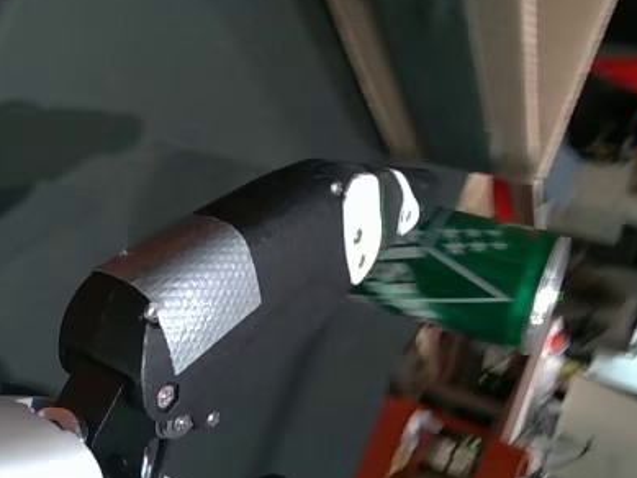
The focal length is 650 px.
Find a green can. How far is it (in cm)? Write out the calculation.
Pixel: (478, 277)
Edges: (450, 327), (478, 216)
Apparent span = sqrt((478 - 450)**2 + (327 - 216)**2) = 114 px
True span ~ 4.7 cm
Depth = focal length * true span / apparent span = 650 * 4.7 / 114 = 26.8 cm
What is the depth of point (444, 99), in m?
0.34
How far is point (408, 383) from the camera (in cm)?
231.7
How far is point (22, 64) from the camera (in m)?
0.18
